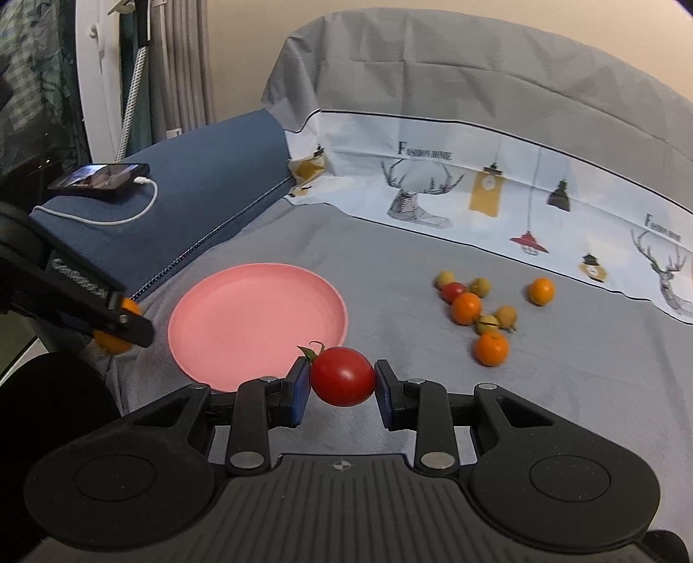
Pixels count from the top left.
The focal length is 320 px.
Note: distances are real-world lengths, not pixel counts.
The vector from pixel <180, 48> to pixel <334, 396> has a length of 1072 mm.
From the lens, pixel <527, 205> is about 575 mm away.
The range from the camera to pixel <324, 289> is 385 mm.
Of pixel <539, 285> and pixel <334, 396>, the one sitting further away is pixel <539, 285>.
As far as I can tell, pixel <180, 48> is 682 mm from the camera.
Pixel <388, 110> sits 595 mm from the camera.
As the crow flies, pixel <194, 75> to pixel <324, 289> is 921 mm.
